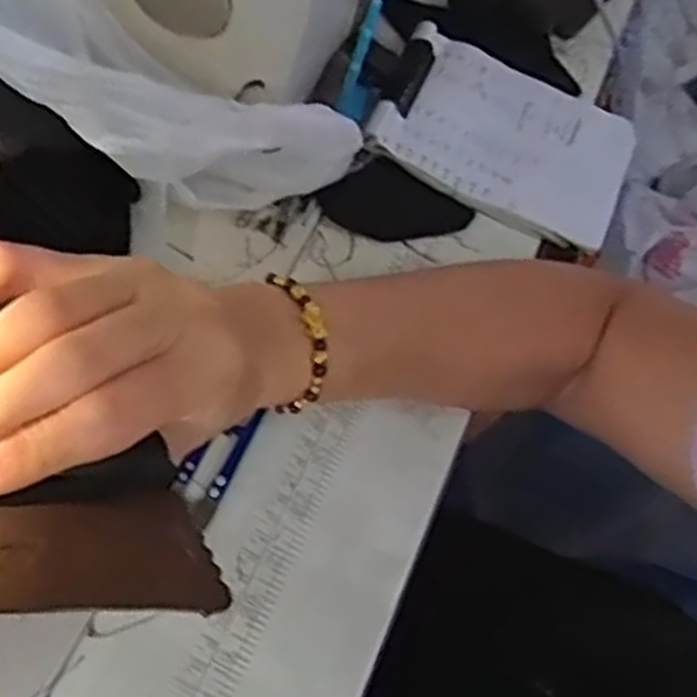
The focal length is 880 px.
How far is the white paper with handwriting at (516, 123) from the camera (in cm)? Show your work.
Edges: (375, 106), (610, 222)
Actual size ≈ 15.5 cm
Size in the image = √((610 - 375)² + (222 - 106)²) = 262 px
Distance from the camera = focal length · actual size / size in the image = 880 · 15.5 / 262 = 52.1 cm
